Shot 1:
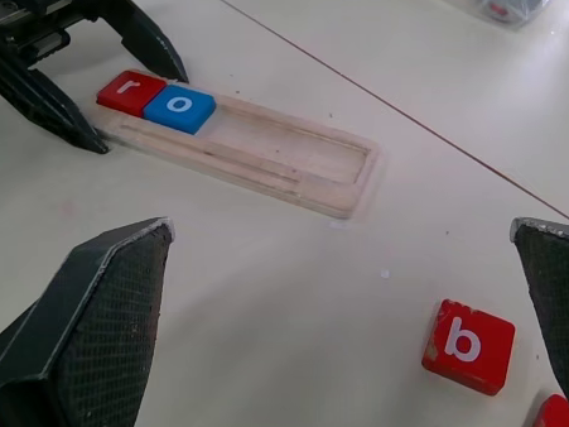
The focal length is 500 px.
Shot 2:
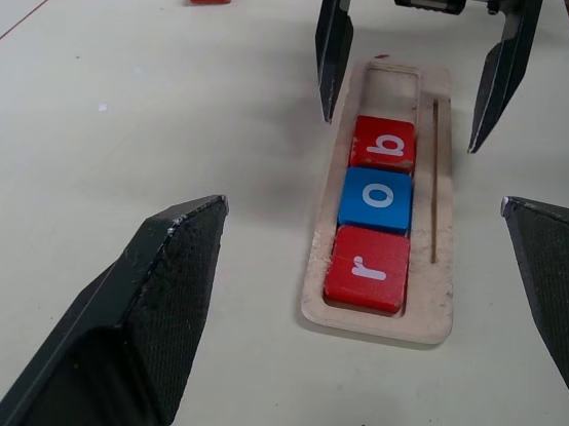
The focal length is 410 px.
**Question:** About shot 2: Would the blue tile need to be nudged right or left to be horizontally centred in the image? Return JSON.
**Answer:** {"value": "left"}

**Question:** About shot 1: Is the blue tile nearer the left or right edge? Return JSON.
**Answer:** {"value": "left"}

